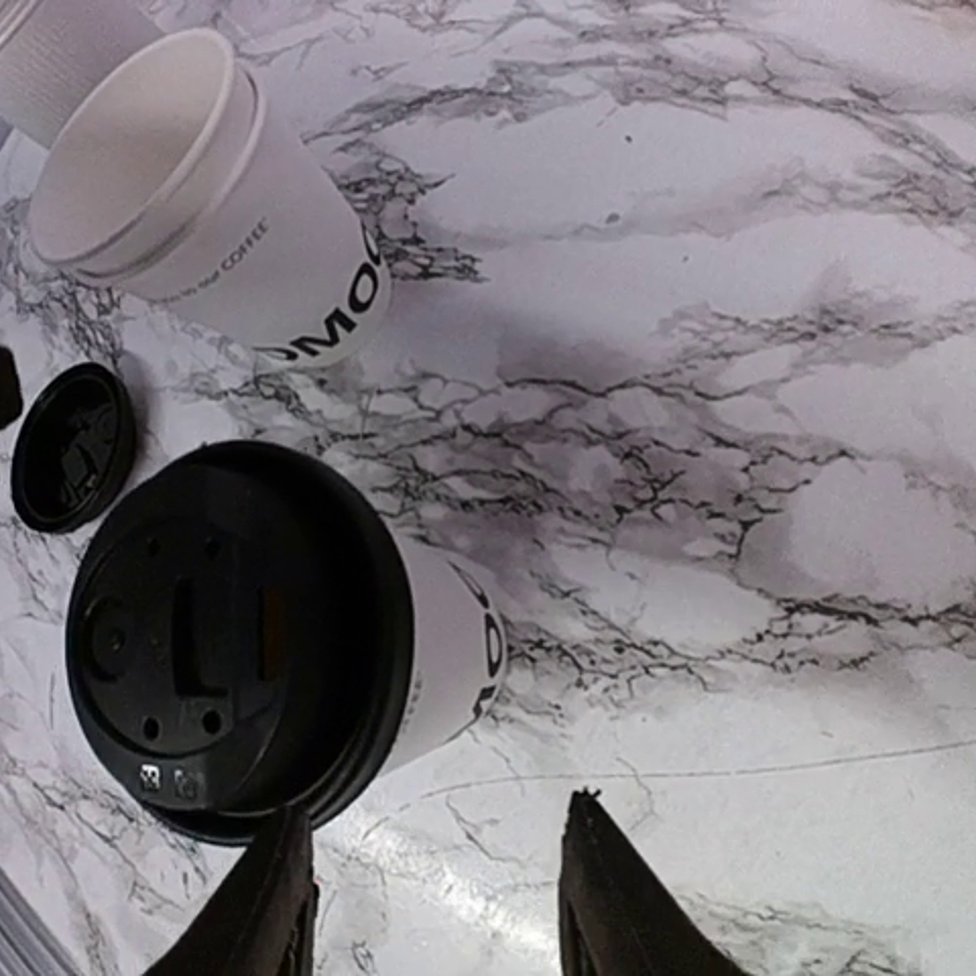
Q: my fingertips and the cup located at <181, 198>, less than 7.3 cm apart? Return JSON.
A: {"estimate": false}
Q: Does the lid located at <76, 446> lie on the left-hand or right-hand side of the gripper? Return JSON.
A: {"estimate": "left"}
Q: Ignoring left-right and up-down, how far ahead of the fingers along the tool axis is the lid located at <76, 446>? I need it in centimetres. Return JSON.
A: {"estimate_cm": 25.7}
